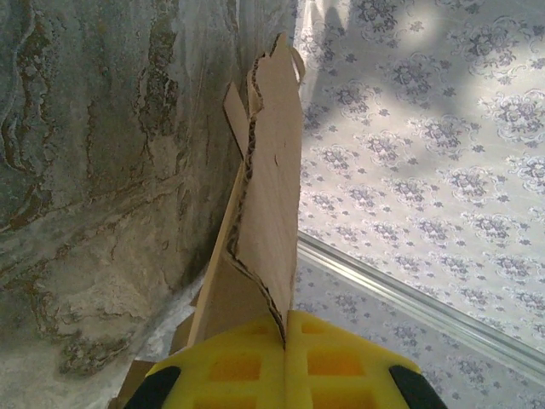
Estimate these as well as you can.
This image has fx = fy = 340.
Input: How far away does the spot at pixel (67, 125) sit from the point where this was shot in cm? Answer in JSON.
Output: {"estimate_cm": 20.9}
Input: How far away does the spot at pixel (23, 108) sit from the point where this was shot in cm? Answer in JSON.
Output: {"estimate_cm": 18.1}
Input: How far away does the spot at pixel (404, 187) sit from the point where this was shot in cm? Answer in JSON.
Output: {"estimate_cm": 53.3}
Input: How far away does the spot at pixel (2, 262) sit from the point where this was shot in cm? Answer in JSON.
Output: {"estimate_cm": 21.0}
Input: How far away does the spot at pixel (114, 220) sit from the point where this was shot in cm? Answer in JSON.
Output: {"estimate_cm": 28.6}
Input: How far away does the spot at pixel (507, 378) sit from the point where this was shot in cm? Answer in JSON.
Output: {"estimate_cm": 63.1}
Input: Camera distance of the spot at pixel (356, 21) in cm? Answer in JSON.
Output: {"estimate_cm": 39.9}
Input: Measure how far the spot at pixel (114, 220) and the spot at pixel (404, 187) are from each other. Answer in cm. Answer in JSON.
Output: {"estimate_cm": 42.5}
